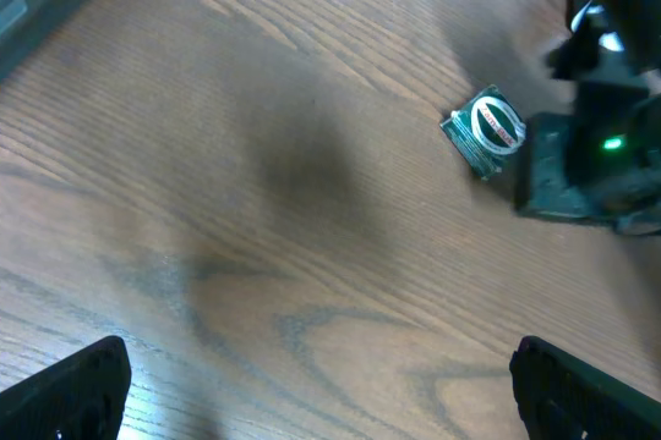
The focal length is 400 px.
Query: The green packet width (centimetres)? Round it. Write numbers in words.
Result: six centimetres
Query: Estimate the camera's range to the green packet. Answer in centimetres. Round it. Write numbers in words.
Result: thirty-four centimetres
